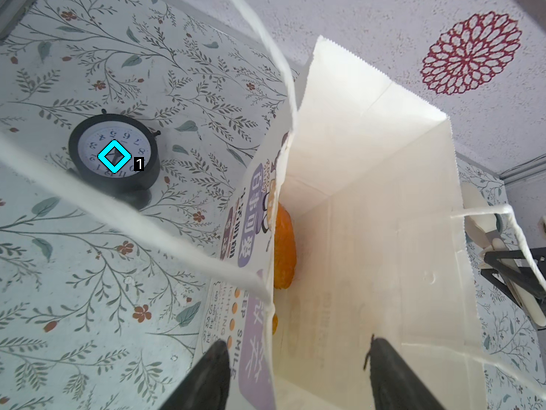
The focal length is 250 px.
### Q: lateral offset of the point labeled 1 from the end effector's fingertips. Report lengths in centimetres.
22.2 centimetres to the left

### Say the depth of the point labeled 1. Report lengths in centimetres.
29.5 centimetres

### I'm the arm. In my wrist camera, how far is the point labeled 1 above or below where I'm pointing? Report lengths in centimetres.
1.2 centimetres up

